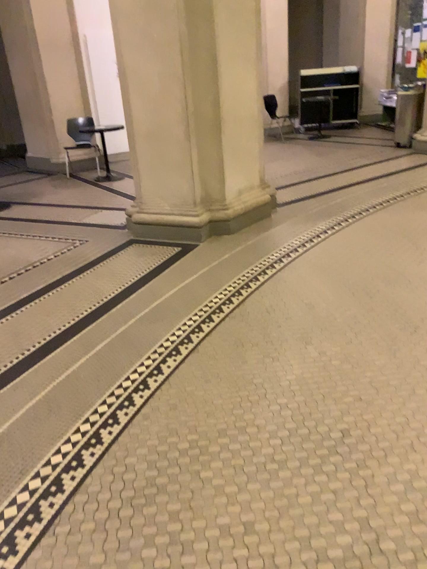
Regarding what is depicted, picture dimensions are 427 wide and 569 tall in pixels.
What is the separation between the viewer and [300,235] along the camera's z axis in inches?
154

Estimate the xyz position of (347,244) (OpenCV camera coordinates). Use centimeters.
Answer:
(104, -26, 366)

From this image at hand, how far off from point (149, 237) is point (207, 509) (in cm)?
284

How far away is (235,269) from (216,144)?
1.25m

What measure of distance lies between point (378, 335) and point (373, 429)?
0.71 m

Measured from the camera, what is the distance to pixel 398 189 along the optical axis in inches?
197

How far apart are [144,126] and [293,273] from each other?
1768mm

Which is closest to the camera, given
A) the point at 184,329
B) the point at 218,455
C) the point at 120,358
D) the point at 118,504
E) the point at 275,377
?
the point at 118,504

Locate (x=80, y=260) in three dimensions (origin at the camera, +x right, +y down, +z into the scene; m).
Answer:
(-1.06, -0.15, 3.76)

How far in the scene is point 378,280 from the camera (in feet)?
9.96

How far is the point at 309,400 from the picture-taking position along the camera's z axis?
6.58 feet

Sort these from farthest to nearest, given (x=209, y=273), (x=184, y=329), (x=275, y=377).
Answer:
(x=209, y=273), (x=184, y=329), (x=275, y=377)

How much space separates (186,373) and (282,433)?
60 centimetres

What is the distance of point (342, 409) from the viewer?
1.94 m

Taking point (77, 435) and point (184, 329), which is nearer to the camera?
point (77, 435)

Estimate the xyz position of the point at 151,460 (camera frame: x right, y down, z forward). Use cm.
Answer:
(-23, 68, 176)

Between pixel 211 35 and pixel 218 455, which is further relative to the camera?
pixel 211 35

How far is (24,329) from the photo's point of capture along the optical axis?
2779 mm

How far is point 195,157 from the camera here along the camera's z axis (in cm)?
399

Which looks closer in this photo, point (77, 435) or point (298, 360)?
point (77, 435)

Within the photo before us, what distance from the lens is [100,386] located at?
86.8 inches

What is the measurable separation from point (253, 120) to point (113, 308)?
251cm

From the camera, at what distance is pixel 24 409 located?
209 cm
